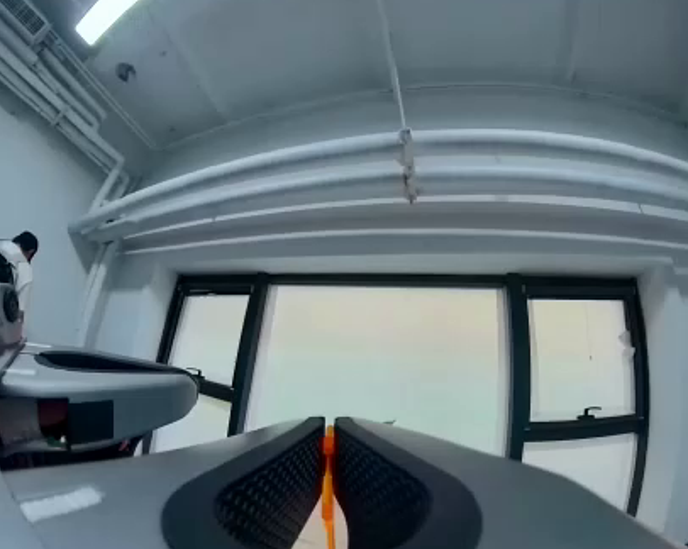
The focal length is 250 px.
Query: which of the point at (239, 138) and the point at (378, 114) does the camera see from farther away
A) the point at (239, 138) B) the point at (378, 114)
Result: A
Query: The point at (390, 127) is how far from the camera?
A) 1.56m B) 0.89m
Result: A
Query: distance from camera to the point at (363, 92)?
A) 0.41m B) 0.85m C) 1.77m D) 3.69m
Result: C
